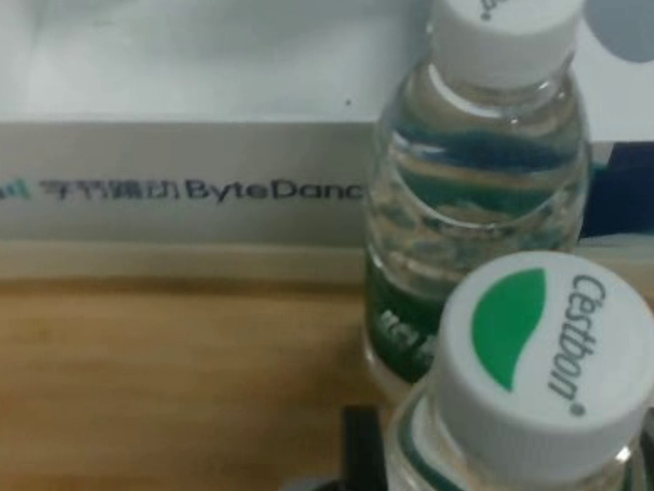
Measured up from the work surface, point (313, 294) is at 0.000 m.
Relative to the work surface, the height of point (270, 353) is 0.000 m.
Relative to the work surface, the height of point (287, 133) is 0.072 m.
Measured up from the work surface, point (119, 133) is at 0.072 m.
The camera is 0.351 m above the work surface.
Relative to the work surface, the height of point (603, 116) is 0.073 m.
